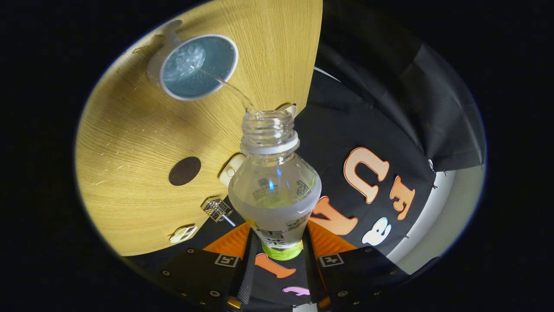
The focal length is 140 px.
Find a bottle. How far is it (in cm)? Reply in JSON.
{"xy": [274, 186], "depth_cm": 7.5}
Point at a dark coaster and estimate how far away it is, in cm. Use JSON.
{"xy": [185, 170], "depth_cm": 28.2}
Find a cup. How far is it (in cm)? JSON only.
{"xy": [199, 67], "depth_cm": 12.0}
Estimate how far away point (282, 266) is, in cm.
56.8
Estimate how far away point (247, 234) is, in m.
0.109
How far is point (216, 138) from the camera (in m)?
0.321
